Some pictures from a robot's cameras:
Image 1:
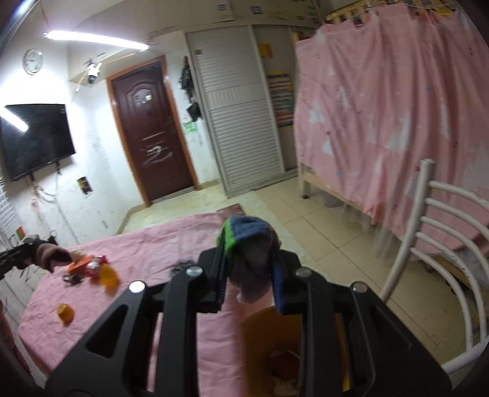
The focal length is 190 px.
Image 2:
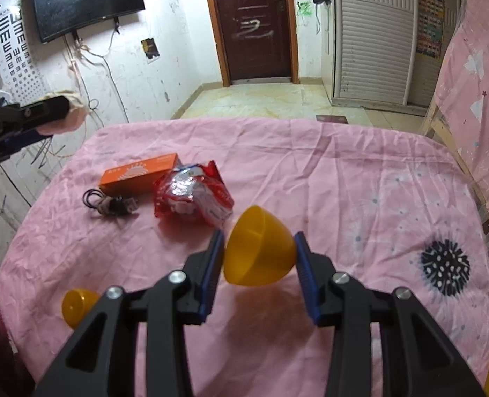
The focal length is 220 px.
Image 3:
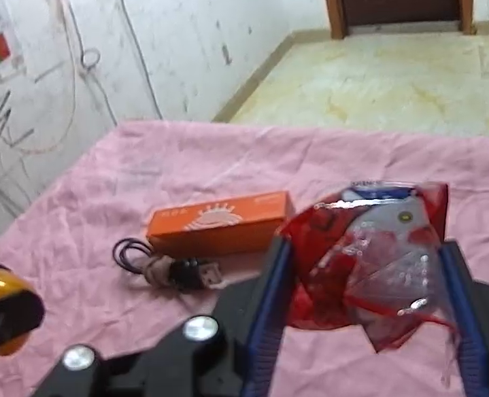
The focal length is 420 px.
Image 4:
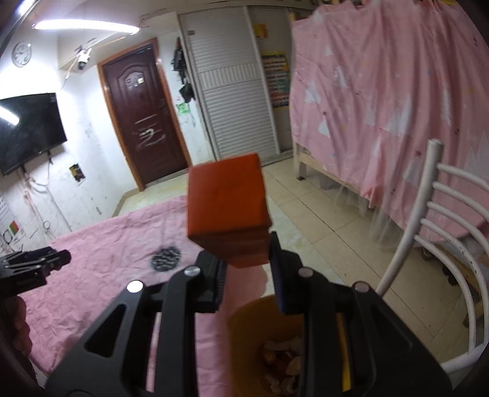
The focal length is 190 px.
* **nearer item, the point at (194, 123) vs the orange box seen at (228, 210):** orange box seen at (228, 210)
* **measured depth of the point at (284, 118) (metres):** 2.14
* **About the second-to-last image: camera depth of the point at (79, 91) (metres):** 1.24
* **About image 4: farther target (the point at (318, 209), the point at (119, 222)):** point at (318, 209)
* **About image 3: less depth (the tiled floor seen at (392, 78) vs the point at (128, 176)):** point at (128, 176)
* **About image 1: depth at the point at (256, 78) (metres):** 1.83
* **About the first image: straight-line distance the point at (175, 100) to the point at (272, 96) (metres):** 1.27
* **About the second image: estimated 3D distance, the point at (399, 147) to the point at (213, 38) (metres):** 2.52
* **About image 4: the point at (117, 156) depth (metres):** 2.17
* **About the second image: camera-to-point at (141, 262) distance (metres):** 0.15
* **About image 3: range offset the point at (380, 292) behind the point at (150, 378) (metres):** 0.03
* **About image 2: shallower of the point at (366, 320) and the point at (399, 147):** point at (366, 320)
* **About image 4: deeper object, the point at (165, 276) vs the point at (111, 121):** point at (111, 121)
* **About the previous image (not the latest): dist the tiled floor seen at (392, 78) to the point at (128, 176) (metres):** 1.86
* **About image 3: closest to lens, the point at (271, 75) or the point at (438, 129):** point at (438, 129)
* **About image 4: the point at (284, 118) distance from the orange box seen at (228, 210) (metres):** 2.31
